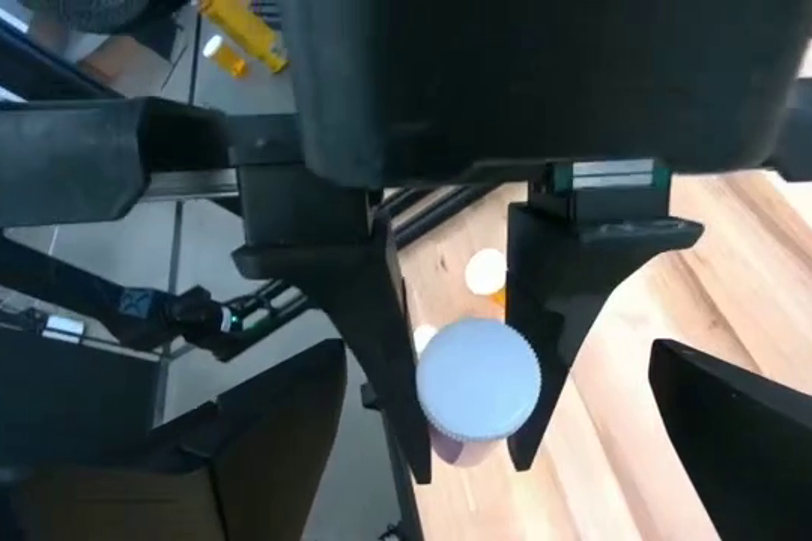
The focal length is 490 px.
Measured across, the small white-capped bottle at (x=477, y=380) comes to 2.8 cm.
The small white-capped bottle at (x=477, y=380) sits 10.7 cm from the camera.
